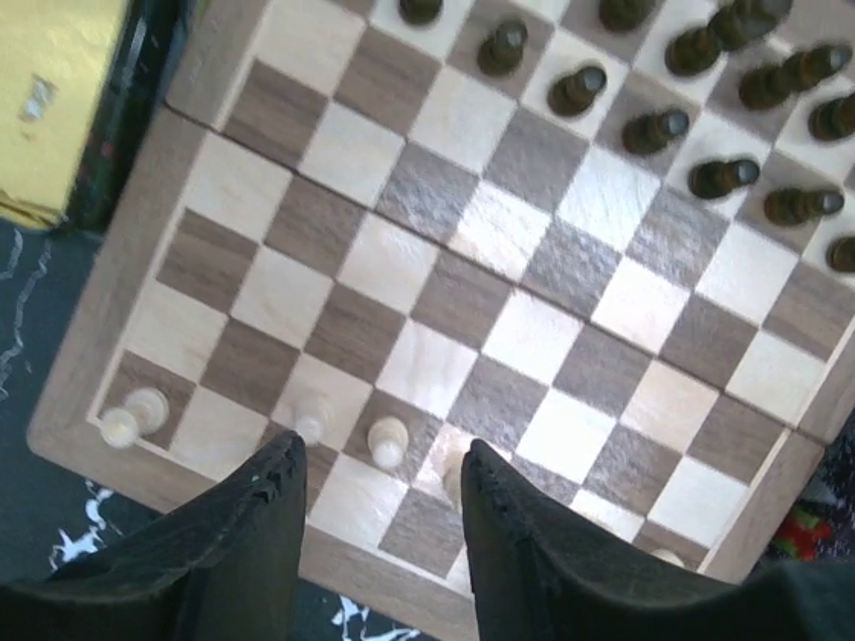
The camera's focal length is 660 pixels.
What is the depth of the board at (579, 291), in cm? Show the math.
Real size ~ 28.4 cm
Opposite edges: (168, 102), (846, 415)
Apparent size = sqrt((846 - 168)**2 + (415 - 102)**2) = 747 px
Depth = focal length * real size / apparent size = 660 * 28.4 / 747 = 25.1 cm
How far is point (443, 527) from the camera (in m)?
0.265
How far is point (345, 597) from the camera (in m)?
0.297
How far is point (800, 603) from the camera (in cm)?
3.2
